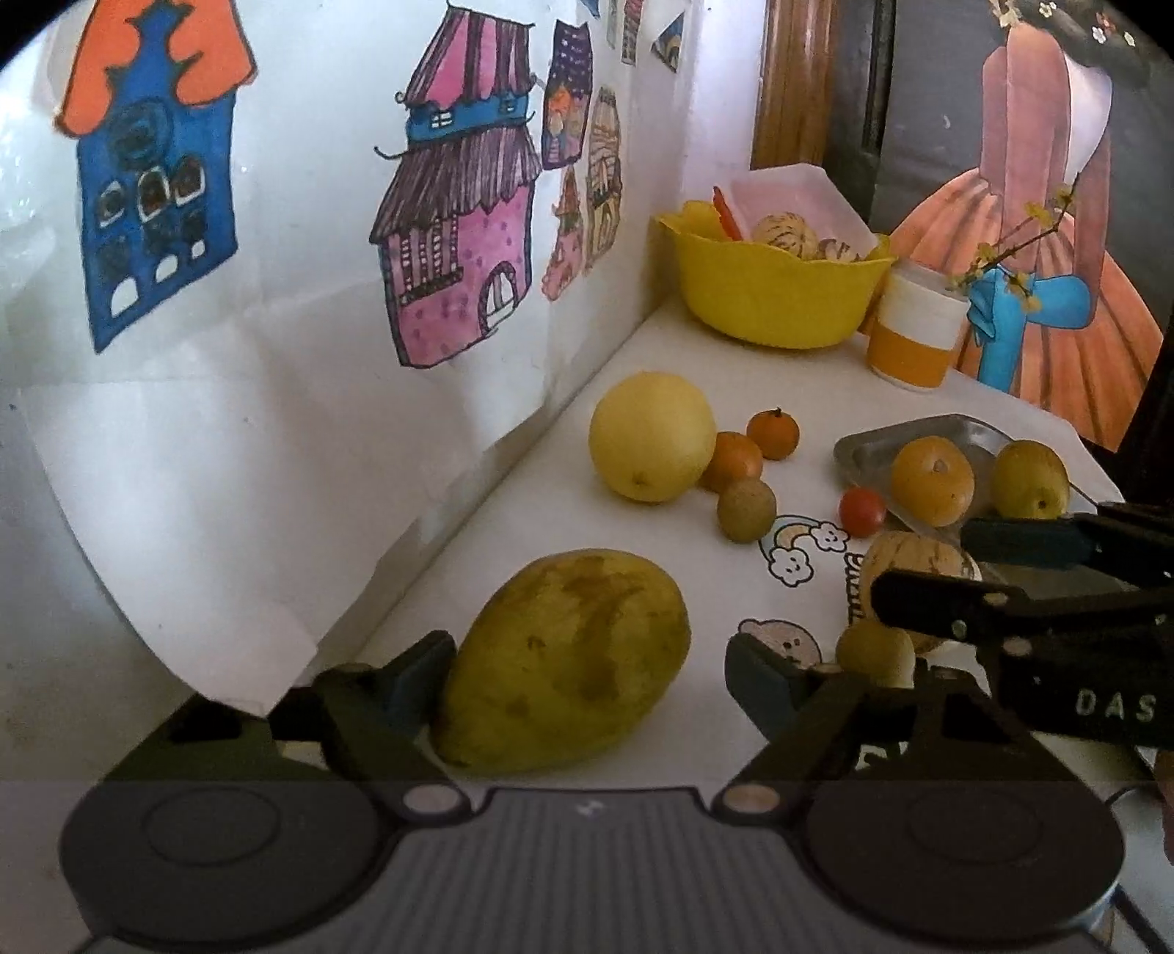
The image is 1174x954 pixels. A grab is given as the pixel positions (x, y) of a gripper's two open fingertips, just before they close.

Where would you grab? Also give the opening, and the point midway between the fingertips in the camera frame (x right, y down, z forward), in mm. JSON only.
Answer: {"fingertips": [[696, 556], [784, 498]], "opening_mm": 66, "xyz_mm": [66, 7, 226]}

